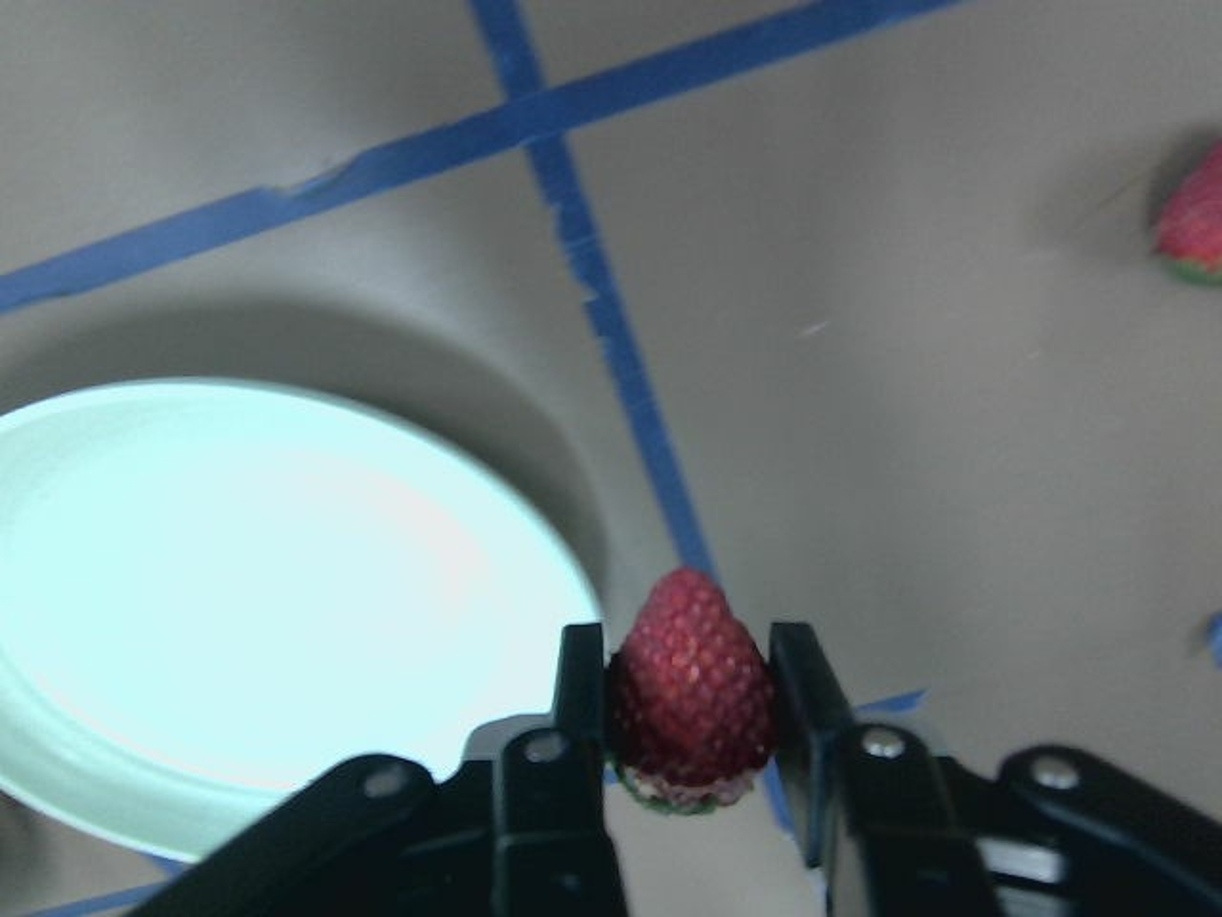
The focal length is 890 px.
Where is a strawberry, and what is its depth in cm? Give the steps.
Pixel: (692, 690)
Endpoints: (692, 568), (692, 814)
Apparent size = 814 − 568 = 246 px
Physical size ≈ 3.7 cm
Depth = focal length × physical size / apparent size = 890 × 3.7 / 246 = 13.4 cm
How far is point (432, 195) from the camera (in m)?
0.204
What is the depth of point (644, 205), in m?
0.209
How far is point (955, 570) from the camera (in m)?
0.289
